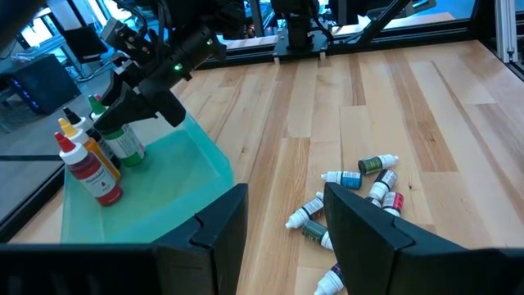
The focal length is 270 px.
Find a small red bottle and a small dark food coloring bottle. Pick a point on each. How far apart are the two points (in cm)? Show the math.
Small red bottle: at (84, 165), depth: about 33.4 cm
Small dark food coloring bottle: at (315, 233), depth: about 26.7 cm
Offset in the image plane: about 28.7 cm
Depth offset = 33.4 - 26.7 = 6.7 cm
Total distance = sqrt(offset in the image plane^2 + depth offset^2) = sqrt(28.7^2 + 6.7^2) = 29.5 cm
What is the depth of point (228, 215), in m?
0.07
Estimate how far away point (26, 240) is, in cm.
35.9
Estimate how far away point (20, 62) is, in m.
2.63
